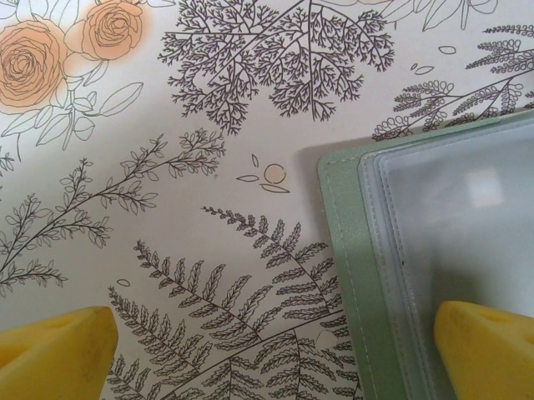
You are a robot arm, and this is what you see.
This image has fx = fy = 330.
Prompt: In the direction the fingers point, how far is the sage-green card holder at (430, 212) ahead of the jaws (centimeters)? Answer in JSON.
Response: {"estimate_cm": 2.1}

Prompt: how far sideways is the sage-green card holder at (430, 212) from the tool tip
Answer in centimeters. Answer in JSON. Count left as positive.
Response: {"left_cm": -4.9}

